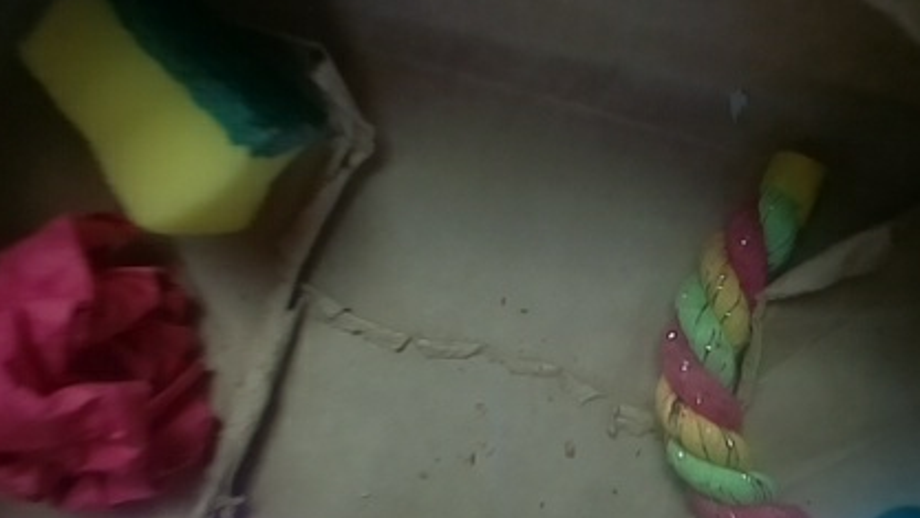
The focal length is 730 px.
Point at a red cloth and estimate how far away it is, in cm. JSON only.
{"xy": [71, 404], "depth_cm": 12.7}
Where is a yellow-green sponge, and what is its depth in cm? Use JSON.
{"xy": [193, 106], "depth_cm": 12.7}
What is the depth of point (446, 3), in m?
0.165
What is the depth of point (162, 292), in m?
0.161
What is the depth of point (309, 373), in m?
0.172
